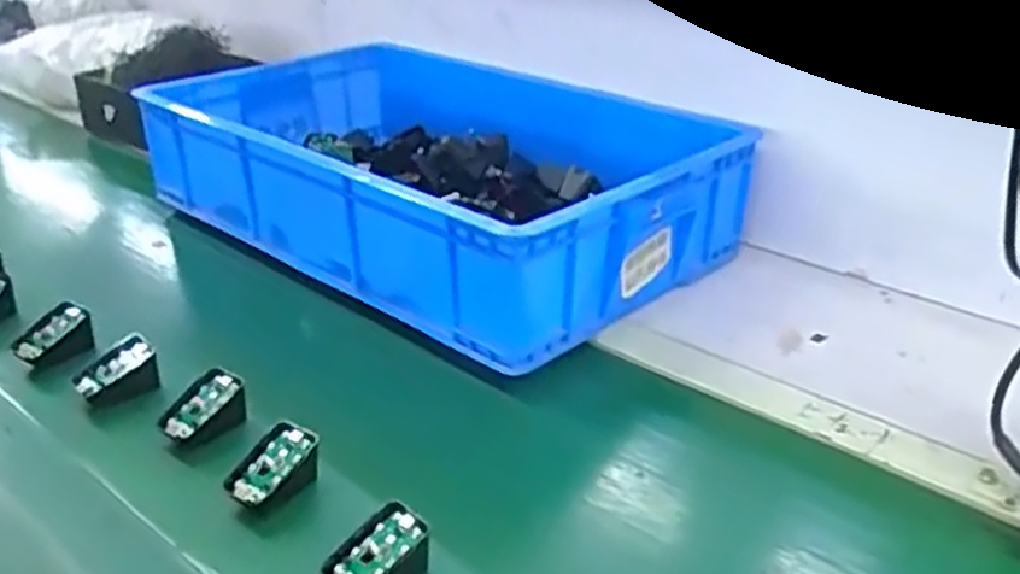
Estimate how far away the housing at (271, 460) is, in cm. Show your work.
Opposite edges: (313, 433), (242, 505)
Actual size ≈ 7.6 cm
Apparent size = √((313 − 242)² + (505 − 433)²) = 101 px
Focal length ≈ 920 px
Distance from the camera = focal length × actual size ÷ apparent size = 920 × 7.6 ÷ 101 = 69.2 cm
